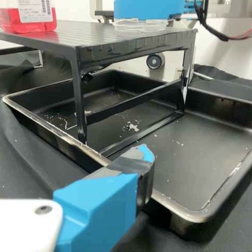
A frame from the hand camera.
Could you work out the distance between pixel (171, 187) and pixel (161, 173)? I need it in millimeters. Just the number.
24

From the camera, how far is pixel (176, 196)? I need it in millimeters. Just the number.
261

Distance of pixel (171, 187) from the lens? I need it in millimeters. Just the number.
273

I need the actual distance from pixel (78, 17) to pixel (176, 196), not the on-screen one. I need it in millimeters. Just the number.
805

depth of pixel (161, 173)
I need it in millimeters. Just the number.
293

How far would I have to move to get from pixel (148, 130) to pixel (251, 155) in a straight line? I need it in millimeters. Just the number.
158

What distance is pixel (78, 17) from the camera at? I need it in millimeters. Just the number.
866

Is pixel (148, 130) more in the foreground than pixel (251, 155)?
No

